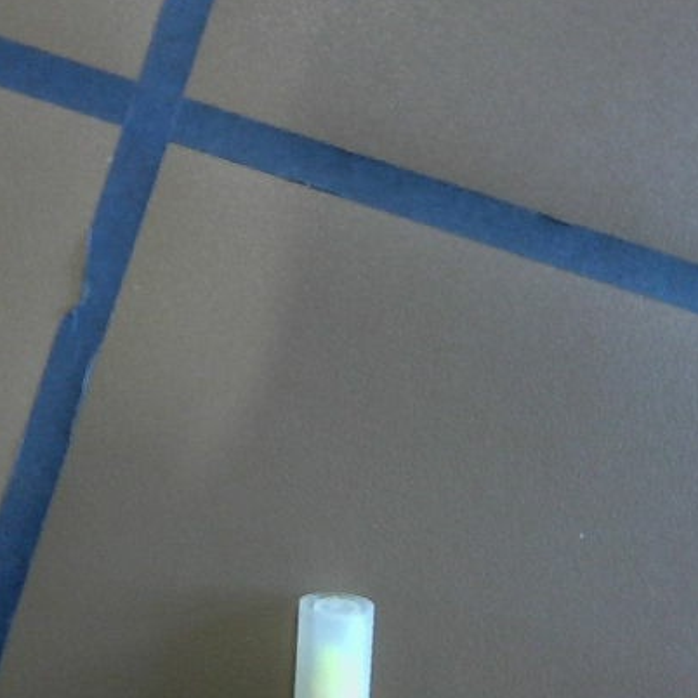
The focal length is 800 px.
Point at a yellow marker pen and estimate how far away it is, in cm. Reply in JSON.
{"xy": [334, 620], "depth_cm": 16.6}
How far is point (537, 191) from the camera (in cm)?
17.4
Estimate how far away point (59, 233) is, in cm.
17.2
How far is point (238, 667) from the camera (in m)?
0.174
